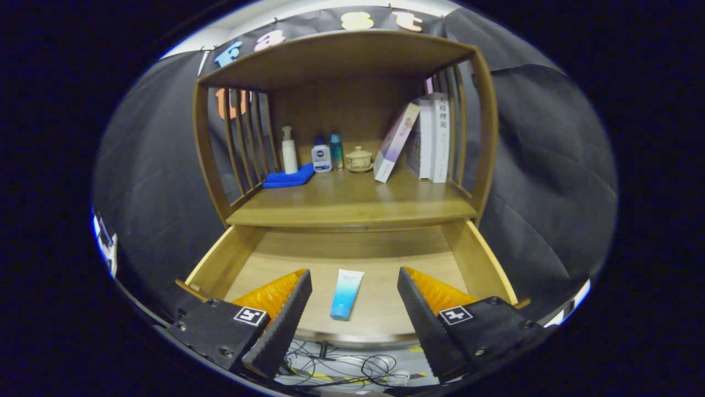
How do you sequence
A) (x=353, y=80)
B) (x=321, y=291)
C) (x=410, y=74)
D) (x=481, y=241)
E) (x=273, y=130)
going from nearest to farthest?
(x=481, y=241)
(x=321, y=291)
(x=410, y=74)
(x=353, y=80)
(x=273, y=130)

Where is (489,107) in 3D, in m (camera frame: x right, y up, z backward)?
(0.216, 0.176, -0.181)

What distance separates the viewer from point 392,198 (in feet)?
1.195

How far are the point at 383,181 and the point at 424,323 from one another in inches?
15.77

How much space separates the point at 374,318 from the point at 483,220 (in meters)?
0.894

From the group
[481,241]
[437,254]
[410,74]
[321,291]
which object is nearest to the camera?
[481,241]

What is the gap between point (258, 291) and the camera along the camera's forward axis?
91mm

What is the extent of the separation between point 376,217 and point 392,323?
216 millimetres

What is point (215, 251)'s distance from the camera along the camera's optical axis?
25.3 cm

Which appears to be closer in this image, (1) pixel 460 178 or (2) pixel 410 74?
(1) pixel 460 178

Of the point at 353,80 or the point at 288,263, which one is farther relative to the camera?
the point at 353,80

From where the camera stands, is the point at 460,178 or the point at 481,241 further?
the point at 460,178

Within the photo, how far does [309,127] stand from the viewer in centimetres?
52.8

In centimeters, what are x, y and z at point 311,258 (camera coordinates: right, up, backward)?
(-10.3, -14.6, -37.1)

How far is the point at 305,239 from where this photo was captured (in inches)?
17.10

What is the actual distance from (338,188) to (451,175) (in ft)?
0.943

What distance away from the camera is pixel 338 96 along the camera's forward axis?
0.473 meters

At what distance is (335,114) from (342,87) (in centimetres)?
11.3

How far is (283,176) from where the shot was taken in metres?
0.483

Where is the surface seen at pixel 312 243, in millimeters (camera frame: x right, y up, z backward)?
(-110, -120, -416)

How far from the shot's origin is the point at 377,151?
56.9 cm

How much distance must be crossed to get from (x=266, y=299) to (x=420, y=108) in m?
0.471

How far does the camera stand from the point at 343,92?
1.530ft
